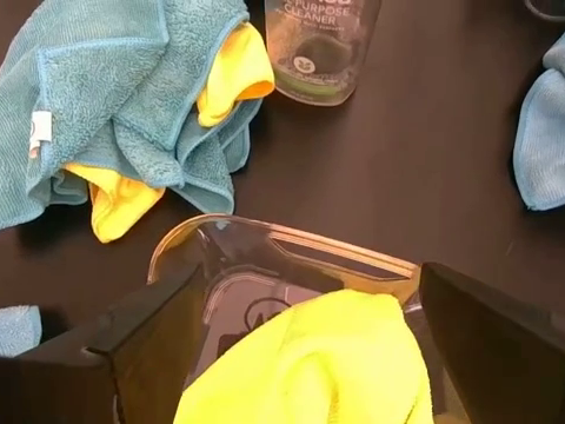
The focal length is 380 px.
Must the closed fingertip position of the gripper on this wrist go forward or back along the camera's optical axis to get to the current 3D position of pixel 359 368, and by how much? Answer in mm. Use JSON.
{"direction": "forward", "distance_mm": 83}

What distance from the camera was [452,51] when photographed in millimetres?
341

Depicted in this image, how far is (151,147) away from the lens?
0.899ft

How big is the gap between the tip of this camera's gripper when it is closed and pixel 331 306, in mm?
118

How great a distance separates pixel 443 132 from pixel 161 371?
304mm

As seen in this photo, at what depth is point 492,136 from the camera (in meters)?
0.316

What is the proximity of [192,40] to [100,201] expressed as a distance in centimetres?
13.5

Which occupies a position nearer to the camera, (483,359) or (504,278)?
(483,359)

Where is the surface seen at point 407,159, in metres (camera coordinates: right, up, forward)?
(0.101, 0.042, 0.309)

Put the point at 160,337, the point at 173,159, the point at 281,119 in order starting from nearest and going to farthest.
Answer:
1. the point at 160,337
2. the point at 173,159
3. the point at 281,119

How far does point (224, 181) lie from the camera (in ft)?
0.921

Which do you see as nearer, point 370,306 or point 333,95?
point 370,306

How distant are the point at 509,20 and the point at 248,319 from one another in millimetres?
353

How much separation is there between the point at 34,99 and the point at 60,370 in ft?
0.898

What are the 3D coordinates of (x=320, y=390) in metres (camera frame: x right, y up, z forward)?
(0.020, -0.093, 0.197)

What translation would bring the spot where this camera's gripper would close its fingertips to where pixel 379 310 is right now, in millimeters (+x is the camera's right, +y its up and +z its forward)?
(43, -34, 99)

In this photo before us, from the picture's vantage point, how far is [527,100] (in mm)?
309

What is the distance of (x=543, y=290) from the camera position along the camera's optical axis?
0.910ft

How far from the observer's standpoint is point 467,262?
28.3cm

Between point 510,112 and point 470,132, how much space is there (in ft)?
0.137

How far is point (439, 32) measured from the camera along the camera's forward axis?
1.138 feet

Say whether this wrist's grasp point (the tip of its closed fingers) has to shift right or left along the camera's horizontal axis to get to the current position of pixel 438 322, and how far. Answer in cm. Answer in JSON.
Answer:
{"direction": "right", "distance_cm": 3.0}

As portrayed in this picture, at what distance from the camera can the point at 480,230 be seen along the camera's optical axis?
291mm

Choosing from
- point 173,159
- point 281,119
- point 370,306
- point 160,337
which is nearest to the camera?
point 160,337

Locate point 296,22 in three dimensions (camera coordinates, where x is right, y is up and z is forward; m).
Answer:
(0.009, 0.122, 0.246)

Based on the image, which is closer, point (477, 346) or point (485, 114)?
point (477, 346)

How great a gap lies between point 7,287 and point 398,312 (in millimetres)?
274
